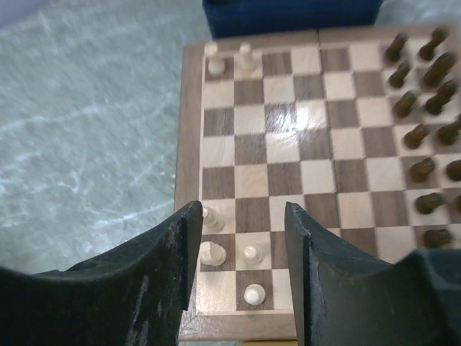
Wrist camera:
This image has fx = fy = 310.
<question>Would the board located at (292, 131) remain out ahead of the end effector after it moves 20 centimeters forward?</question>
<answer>Nope.</answer>
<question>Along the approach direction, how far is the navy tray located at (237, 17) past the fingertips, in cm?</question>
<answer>23.6 centimeters more.</answer>
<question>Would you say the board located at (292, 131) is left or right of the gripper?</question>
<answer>Right, that's it.</answer>
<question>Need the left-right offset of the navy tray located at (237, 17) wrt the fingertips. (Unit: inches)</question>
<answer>Looks like 0.5 inches to the left.</answer>
